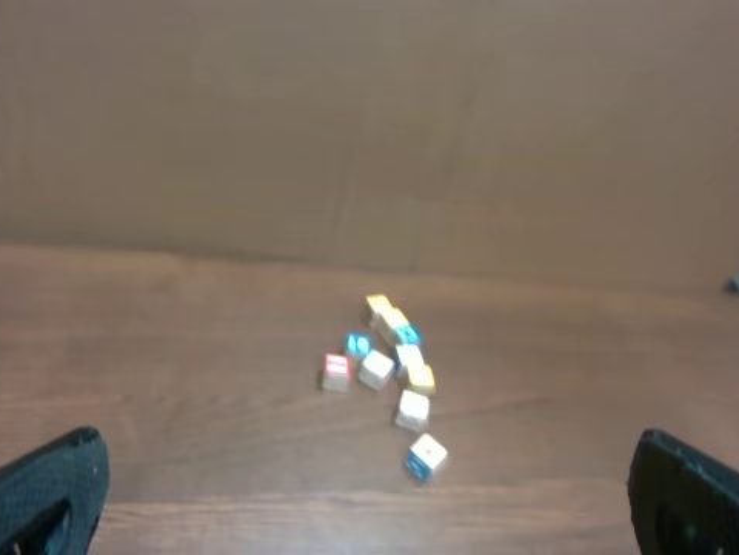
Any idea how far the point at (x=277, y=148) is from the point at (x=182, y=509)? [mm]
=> 440 millimeters
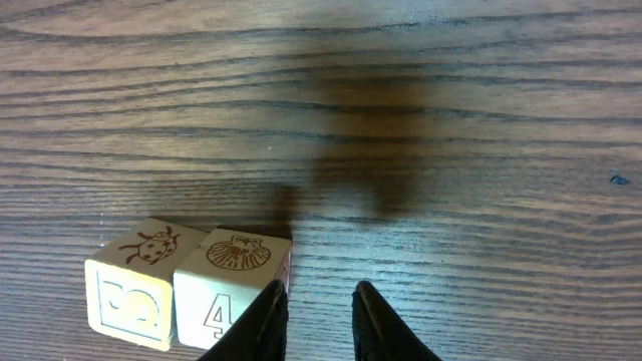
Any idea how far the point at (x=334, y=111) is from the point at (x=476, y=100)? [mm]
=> 43 millimeters
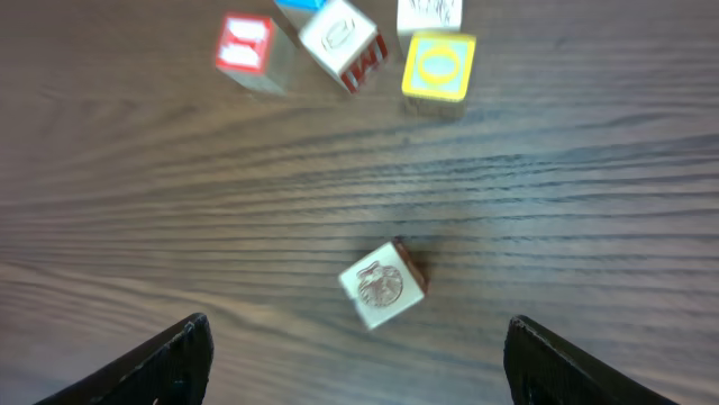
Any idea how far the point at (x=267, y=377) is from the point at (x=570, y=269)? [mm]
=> 172 millimeters
